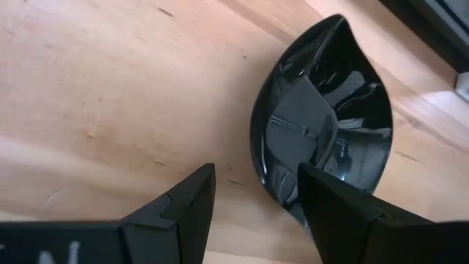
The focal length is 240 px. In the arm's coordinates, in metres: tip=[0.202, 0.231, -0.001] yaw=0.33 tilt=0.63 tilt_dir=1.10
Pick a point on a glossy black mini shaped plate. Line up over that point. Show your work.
Glossy black mini shaped plate: at (321, 118)
Going straight down, the gripper lands at: (258, 175)
Offset right in the image ~ 0.038 m
Offset up in the image ~ 0.029 m
Image right, in the arm's axes = (cos(yaw), sin(yaw)) = (cos(0.33), sin(0.33)) = (0.946, 0.324)
Image up, in the arm's axes = (-sin(yaw), cos(yaw)) = (-0.324, 0.946)
Move = offset right * image right + offset up * image up = 0.038 * (0.946, 0.324) + 0.029 * (-0.324, 0.946) = (0.027, 0.040) m
New position = tip + move = (0.202, 0.231) + (0.027, 0.040) = (0.229, 0.271) m
Distance to move = sqrt(0.027**2 + 0.040**2) = 0.048 m
Lined up to begin with (within 0.02 m)? 0.048 >= 0.02, so no
